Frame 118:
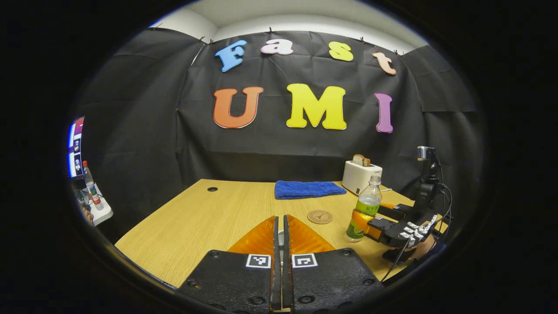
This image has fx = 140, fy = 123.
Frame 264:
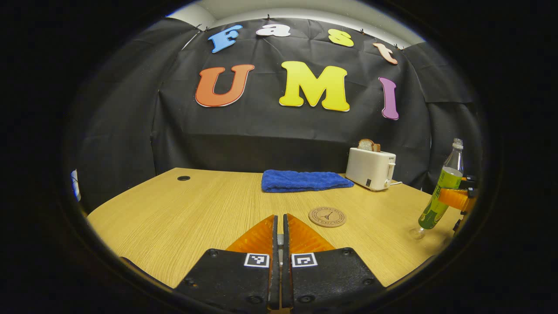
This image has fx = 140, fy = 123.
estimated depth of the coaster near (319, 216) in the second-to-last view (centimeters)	42
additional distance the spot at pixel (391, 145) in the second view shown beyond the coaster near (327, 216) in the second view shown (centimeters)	31
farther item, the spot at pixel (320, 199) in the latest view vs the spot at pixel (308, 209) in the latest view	spot at pixel (320, 199) in the latest view
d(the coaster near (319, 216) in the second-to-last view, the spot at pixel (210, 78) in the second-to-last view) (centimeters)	108
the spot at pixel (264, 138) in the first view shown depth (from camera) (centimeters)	72
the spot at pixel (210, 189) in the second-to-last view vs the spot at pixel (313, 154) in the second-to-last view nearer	spot at pixel (210, 189) in the second-to-last view
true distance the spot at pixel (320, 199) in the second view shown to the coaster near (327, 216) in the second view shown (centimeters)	10
